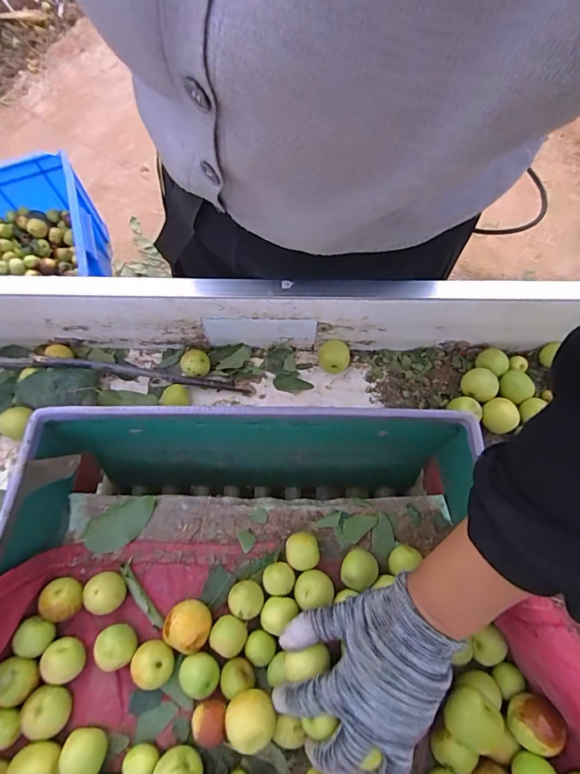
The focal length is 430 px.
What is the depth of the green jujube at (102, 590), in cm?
37.9
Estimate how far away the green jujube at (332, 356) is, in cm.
48.5
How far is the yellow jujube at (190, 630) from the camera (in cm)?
36.5
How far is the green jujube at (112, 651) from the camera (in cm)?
35.8
